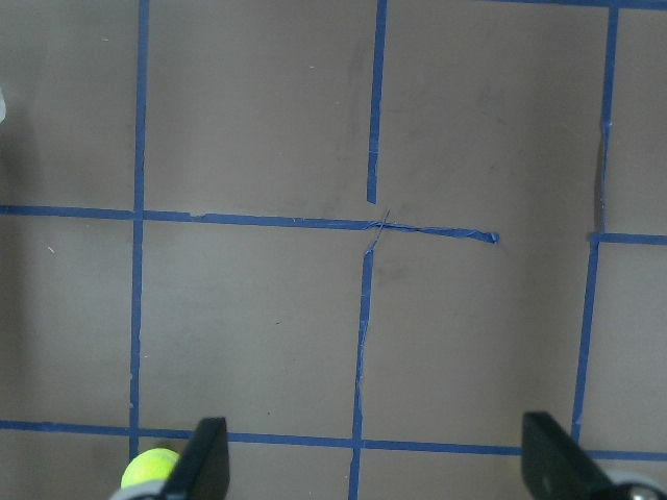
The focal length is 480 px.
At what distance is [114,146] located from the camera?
0.501 metres

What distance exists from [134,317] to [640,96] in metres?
0.574

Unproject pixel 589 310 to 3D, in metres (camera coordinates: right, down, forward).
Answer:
(0.269, 0.063, 0.511)

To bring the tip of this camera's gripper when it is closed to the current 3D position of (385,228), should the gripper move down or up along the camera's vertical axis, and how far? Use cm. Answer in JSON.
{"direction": "up", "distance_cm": 8.2}

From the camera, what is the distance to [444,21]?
19.26 inches

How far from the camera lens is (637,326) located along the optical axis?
20.16 inches

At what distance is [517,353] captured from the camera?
0.515 m

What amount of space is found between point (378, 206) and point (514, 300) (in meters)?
0.174

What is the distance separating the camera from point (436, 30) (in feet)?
1.608

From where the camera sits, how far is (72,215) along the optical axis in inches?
19.94

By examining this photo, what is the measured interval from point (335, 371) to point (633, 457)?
338 mm

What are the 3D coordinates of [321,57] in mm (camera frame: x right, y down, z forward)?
(-14, -198, 493)

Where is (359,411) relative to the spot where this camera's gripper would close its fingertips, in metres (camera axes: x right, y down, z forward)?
(0.014, 0.115, 0.361)

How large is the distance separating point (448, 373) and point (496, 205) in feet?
0.606

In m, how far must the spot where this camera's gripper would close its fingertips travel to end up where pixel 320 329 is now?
0.356

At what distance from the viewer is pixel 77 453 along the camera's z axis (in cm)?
52.7

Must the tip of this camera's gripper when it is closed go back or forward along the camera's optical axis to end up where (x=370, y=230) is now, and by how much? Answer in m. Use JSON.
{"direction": "forward", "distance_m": 0.346}

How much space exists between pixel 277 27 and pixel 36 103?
26.1 centimetres

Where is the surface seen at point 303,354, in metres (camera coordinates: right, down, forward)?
(-0.033, 0.110, 0.517)

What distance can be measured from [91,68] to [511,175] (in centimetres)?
44.7

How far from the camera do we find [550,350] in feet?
1.689

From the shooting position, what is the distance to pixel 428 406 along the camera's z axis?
0.520 meters
